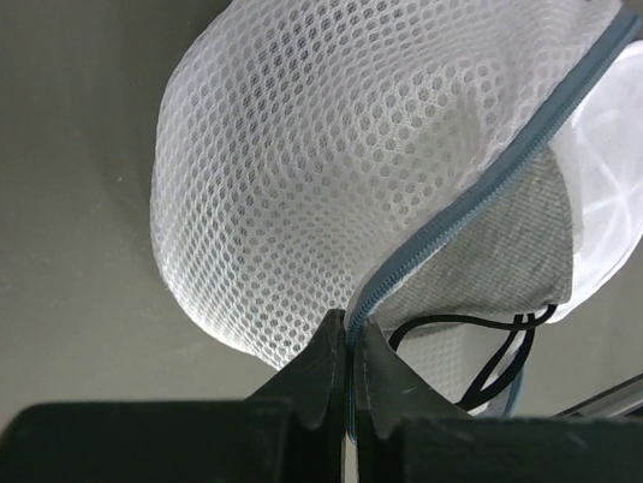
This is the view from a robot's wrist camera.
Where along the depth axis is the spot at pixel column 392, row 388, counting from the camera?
Its depth is about 8.2 centimetres.

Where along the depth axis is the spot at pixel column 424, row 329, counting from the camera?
Its depth is about 21.0 centimetres.

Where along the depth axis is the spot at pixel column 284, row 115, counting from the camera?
Its depth is about 14.0 centimetres.

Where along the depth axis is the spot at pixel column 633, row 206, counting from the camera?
Its depth is about 26.6 centimetres.

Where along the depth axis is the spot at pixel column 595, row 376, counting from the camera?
Its depth is about 38.5 centimetres.

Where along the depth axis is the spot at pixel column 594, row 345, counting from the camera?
Its depth is about 36.3 centimetres.

